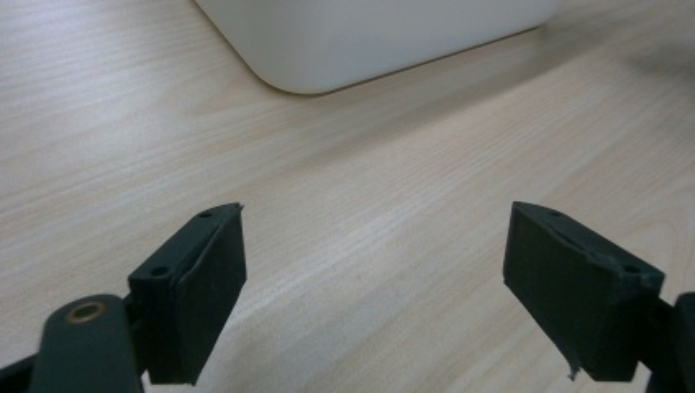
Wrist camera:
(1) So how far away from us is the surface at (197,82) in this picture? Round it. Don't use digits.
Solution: nineteen centimetres
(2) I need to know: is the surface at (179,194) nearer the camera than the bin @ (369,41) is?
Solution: yes
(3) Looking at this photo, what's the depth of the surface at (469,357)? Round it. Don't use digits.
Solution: twelve centimetres
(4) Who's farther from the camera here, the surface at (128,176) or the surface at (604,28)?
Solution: the surface at (604,28)
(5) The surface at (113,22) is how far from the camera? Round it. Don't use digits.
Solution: twenty-one centimetres
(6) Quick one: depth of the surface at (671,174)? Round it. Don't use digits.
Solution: twenty centimetres
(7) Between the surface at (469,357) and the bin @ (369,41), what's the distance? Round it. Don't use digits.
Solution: fifteen centimetres
